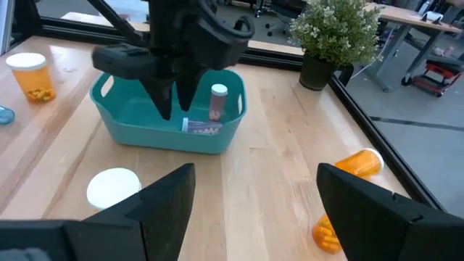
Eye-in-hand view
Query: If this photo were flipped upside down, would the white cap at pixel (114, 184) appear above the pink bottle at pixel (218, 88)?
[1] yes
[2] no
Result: 1
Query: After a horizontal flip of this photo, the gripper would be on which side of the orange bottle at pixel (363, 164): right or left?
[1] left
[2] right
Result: 2
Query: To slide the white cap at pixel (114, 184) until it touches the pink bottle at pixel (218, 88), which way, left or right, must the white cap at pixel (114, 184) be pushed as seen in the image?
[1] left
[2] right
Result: 2
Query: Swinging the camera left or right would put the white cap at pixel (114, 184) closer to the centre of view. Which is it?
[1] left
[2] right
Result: 1
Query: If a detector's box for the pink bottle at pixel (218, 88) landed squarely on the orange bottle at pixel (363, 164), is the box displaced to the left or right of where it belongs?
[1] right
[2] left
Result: 1
